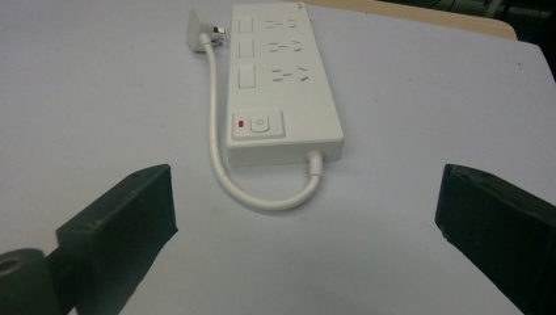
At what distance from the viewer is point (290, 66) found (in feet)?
0.840

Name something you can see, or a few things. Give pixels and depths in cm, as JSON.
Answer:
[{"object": "white power strip", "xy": [282, 84], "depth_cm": 24.1}, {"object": "plug", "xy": [199, 26], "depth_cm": 29.0}]

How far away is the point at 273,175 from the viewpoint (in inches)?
8.41

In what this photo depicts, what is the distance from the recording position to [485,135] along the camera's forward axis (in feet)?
0.779

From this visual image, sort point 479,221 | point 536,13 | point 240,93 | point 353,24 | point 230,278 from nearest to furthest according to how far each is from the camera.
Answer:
point 479,221
point 230,278
point 240,93
point 353,24
point 536,13

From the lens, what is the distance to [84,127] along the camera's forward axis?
0.246 meters

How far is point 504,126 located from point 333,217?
0.584 ft

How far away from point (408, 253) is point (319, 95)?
0.434 ft

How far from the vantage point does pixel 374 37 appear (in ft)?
1.082

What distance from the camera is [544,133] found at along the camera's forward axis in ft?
0.784

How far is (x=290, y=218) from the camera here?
0.193m

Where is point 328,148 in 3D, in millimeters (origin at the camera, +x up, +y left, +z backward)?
(6, -37, -210)

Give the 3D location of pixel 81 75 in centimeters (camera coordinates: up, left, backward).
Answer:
(8.4, 20.1, -29.1)

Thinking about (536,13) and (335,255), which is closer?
(335,255)

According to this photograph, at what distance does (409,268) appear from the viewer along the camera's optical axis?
17.3 centimetres

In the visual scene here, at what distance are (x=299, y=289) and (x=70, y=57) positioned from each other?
1.111ft

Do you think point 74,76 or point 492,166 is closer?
point 492,166

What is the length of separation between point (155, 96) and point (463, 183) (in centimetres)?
26.2
